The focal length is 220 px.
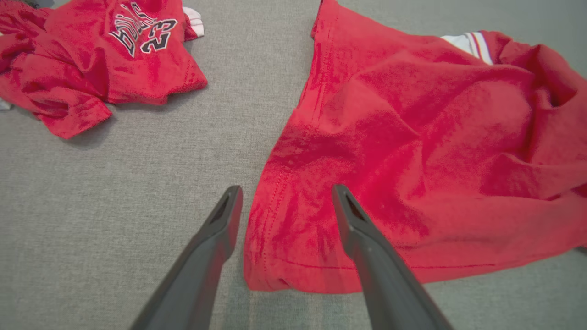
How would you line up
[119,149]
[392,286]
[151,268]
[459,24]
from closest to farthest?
[392,286]
[151,268]
[119,149]
[459,24]

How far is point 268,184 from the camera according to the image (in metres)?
0.15

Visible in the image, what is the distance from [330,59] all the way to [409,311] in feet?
0.62

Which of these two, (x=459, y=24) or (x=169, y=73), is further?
(x=459, y=24)

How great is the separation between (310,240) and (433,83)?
149mm

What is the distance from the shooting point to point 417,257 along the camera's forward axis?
14.6 centimetres

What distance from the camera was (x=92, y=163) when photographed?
158mm

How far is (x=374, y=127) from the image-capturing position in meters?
0.15

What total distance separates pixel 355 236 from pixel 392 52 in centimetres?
18.0

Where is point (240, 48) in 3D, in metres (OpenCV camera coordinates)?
(-0.053, -0.125, 0.219)

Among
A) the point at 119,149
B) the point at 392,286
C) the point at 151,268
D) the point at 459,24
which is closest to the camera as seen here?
the point at 392,286

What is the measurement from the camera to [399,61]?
166 mm

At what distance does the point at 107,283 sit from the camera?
0.13 metres

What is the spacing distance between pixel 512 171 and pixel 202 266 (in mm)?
210

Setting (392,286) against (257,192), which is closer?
(392,286)

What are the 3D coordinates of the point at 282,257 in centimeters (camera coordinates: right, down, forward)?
(-0.7, 5.2, 14.2)

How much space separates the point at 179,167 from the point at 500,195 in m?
0.23

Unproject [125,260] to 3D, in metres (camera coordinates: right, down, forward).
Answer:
(-0.106, 0.054, 0.139)

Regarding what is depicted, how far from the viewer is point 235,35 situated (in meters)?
0.23

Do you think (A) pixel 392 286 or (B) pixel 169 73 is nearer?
(A) pixel 392 286

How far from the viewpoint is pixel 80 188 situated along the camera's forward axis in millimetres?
150

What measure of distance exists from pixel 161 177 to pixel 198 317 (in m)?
0.12

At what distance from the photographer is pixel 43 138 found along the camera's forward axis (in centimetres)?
16.2
